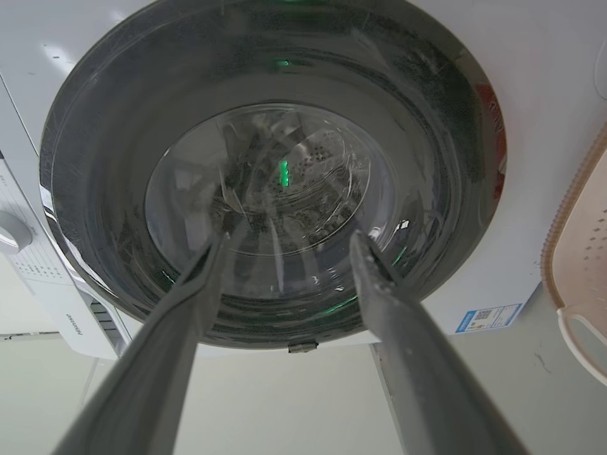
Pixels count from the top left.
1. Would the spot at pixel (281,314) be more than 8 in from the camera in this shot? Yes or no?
Yes.
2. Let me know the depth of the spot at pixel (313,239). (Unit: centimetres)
47.2
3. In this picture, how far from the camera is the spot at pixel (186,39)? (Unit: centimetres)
21.7
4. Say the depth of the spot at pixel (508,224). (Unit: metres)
0.467
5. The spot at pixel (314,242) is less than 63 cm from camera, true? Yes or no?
Yes.
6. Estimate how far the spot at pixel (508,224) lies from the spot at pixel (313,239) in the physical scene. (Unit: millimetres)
282
